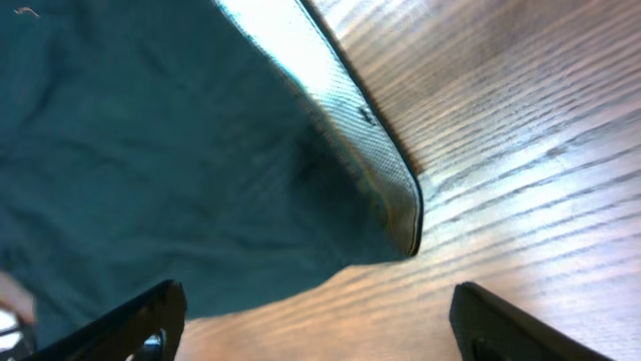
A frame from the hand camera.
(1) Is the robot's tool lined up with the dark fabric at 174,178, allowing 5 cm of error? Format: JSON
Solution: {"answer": false}
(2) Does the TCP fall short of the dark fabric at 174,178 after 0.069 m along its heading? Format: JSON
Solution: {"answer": true}
